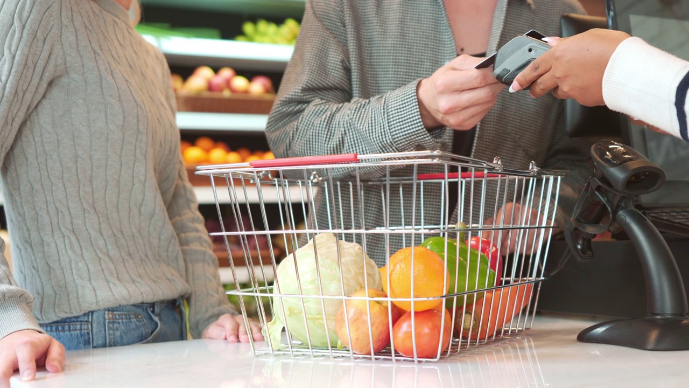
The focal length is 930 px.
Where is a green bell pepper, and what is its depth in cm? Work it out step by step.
Location: (461, 268)
Endpoints: (435, 237), (484, 293)
Apparent size = sqrt((484 - 435)**2 + (293 - 237)**2) = 74 px
Real size ~ 9.0 cm
Depth = focal length * real size / apparent size = 930 * 9.0 / 74 = 113.1 cm
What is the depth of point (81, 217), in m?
1.458
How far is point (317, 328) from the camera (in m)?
1.112
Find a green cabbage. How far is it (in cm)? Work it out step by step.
Location: (311, 287)
Endpoints: (271, 345), (356, 243)
Apparent size = sqrt((356 - 271)**2 + (345 - 243)**2) = 133 px
Real size ~ 15.9 cm
Depth = focal length * real size / apparent size = 930 * 15.9 / 133 = 111.2 cm
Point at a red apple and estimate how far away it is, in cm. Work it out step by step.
Location: (364, 323)
Endpoints: (352, 351), (381, 291)
Apparent size = sqrt((381 - 352)**2 + (351 - 291)**2) = 67 px
Real size ~ 7.7 cm
Depth = focal length * real size / apparent size = 930 * 7.7 / 67 = 106.9 cm
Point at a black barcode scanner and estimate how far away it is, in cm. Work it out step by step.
Location: (609, 193)
Endpoints: (572, 250), (638, 152)
Apparent size = sqrt((638 - 572)**2 + (250 - 152)**2) = 118 px
Real size ~ 15.2 cm
Depth = focal length * real size / apparent size = 930 * 15.2 / 118 = 119.8 cm
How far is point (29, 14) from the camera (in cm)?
136.9
